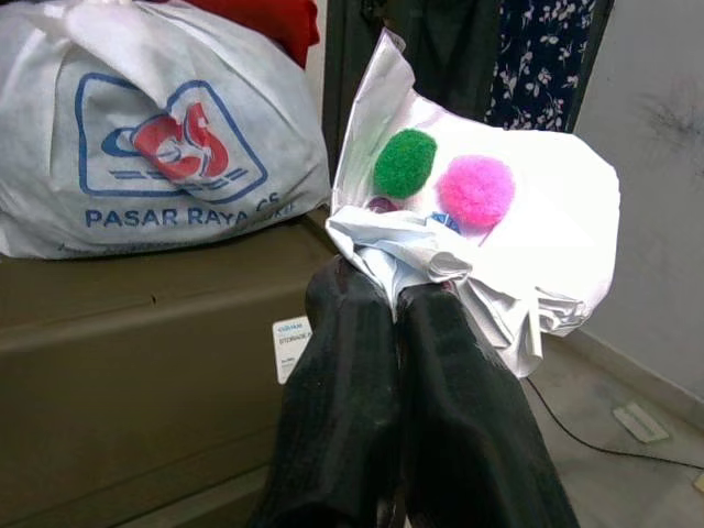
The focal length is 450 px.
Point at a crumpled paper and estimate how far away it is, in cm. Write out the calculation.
Location: (556, 226)
Edges: (344, 143), (607, 291)
Apparent span = √((607 - 344)² + (291 - 143)²) = 302 px
Physical span ≈ 7.7 cm
Distance = focal length × physical span / apparent span = 450 × 7.7 / 302 = 11.5 cm
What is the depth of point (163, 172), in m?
0.368
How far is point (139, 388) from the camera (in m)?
0.305
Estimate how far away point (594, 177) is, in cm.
13.0
